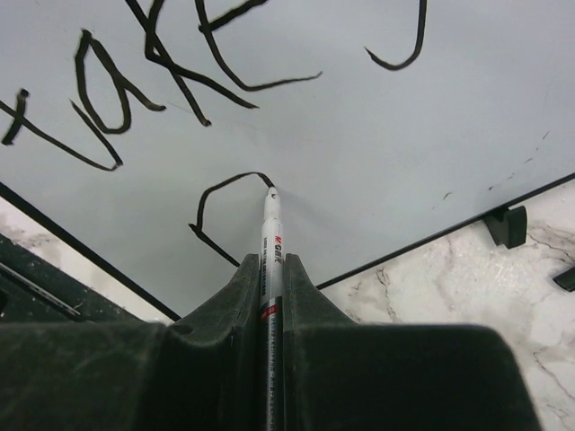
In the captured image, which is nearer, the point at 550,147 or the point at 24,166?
the point at 24,166

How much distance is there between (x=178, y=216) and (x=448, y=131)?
152mm

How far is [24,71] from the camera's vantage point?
126 mm

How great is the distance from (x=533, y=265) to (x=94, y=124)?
28.8 cm

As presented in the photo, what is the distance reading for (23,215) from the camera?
13.02 inches

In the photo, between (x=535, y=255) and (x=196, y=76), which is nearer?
(x=196, y=76)

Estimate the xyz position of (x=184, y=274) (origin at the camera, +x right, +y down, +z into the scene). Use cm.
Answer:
(-6.4, 3.5, 21.5)

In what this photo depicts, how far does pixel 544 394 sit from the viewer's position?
0.792ft

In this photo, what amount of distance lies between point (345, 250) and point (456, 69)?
0.405 feet

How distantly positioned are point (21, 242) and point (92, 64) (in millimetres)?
278

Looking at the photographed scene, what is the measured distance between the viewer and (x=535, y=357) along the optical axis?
0.245 m

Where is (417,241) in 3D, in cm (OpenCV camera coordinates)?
(8.9, 1.6, 24.7)

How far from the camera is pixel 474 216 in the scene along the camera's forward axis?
24.4cm

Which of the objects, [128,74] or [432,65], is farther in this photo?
[432,65]

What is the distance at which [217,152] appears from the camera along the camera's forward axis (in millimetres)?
166

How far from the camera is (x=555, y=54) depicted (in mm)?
172

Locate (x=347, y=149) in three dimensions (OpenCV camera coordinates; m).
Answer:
(0.030, -0.035, 0.182)

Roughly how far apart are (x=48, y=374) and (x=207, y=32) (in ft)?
0.428

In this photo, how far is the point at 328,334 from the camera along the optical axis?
3.7cm

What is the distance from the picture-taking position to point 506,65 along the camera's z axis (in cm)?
17.0

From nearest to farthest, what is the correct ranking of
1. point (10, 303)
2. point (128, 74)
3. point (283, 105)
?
point (128, 74), point (283, 105), point (10, 303)

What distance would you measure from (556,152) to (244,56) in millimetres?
203

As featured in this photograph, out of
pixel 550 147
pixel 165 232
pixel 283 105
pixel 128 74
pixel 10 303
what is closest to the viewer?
pixel 128 74
